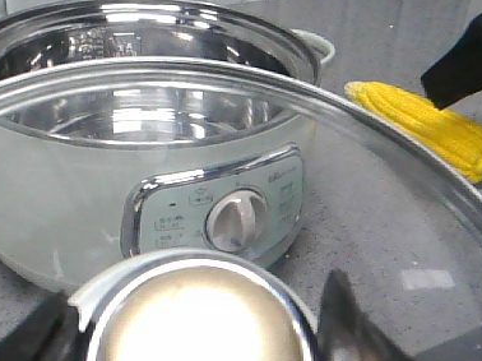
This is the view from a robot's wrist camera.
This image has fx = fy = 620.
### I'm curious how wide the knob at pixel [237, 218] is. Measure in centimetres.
~4.2 centimetres.

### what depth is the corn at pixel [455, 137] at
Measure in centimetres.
~54.6 centimetres.

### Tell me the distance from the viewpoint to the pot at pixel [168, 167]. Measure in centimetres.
~33.2 centimetres.

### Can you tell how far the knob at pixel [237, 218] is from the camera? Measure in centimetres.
~35.8 centimetres.

